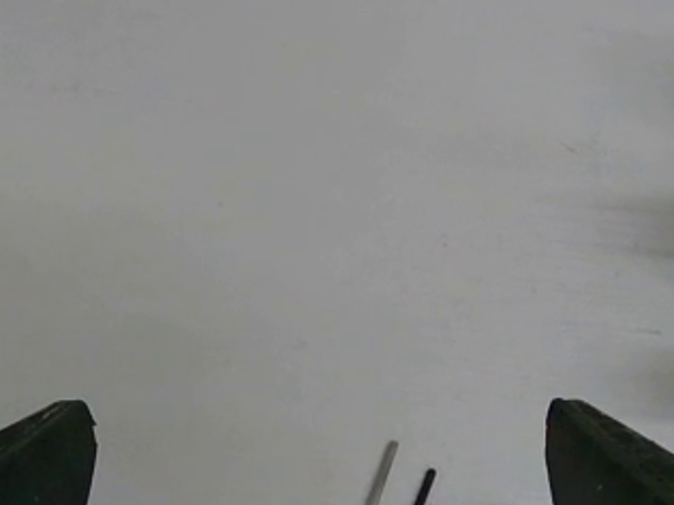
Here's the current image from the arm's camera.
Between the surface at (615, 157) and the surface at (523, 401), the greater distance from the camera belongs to the surface at (615, 157).
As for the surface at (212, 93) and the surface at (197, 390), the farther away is the surface at (212, 93).
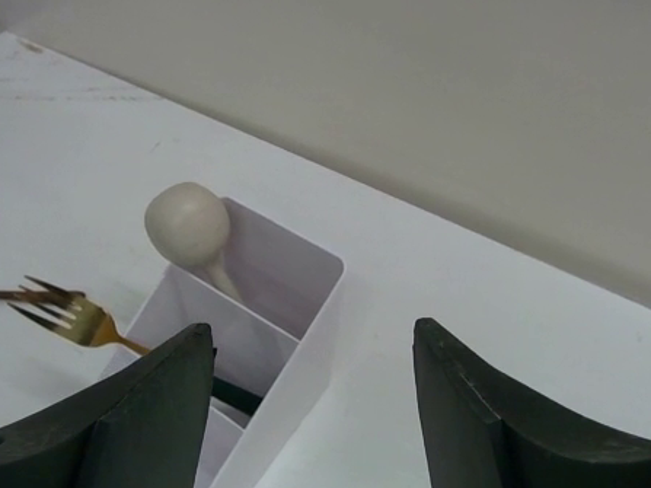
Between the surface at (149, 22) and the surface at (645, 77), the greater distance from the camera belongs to the surface at (149, 22).
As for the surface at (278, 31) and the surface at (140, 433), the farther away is the surface at (278, 31).
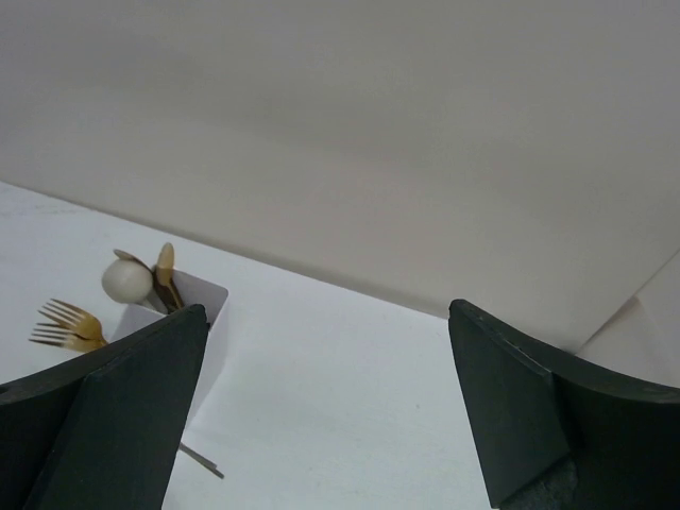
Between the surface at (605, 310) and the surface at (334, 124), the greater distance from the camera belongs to the surface at (605, 310).
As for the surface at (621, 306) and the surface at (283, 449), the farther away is the surface at (621, 306).
